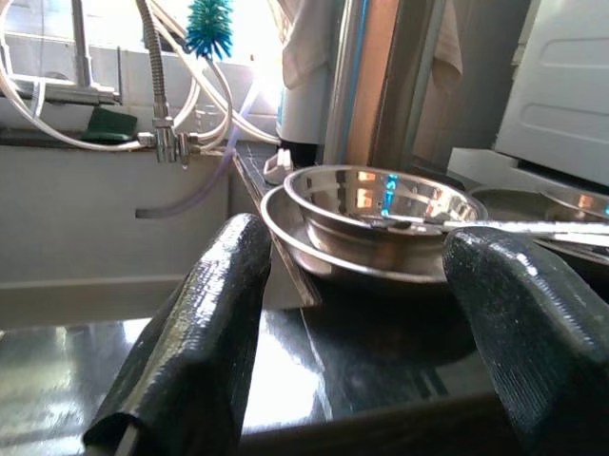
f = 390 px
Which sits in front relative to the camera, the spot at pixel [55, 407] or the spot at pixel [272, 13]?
spot at pixel [55, 407]
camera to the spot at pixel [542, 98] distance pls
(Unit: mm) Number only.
537
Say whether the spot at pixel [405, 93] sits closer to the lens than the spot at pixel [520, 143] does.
yes
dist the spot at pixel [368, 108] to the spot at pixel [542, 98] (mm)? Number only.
287
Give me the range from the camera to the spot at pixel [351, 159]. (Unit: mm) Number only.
453
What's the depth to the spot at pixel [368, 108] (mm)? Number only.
431
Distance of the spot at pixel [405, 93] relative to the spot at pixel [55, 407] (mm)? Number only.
408
